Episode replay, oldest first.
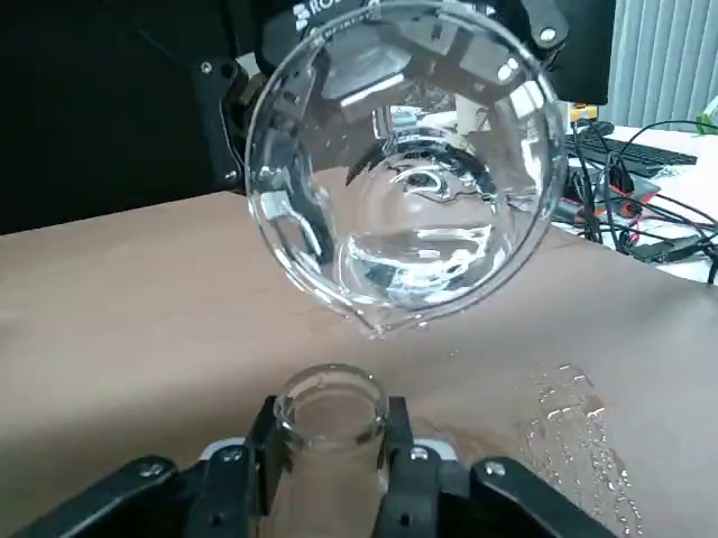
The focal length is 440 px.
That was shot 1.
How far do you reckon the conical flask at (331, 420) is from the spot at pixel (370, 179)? 128 mm
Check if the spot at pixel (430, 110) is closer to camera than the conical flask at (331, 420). no
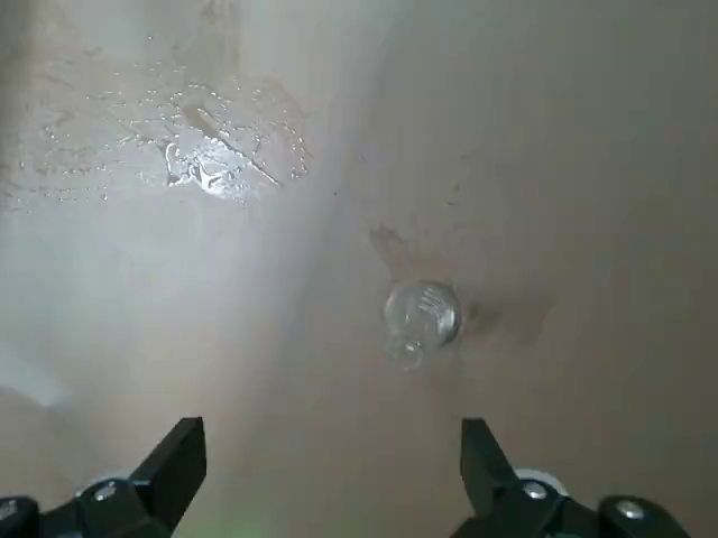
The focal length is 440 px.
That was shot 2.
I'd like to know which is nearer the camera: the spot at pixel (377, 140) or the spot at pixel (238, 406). the spot at pixel (377, 140)
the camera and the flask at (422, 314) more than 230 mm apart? yes
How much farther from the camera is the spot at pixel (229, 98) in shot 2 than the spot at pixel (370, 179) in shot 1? 328 mm
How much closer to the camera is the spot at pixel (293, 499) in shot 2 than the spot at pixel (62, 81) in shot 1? 395 mm
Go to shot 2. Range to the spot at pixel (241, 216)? 586 mm
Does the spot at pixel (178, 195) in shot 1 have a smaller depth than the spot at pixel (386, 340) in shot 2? no
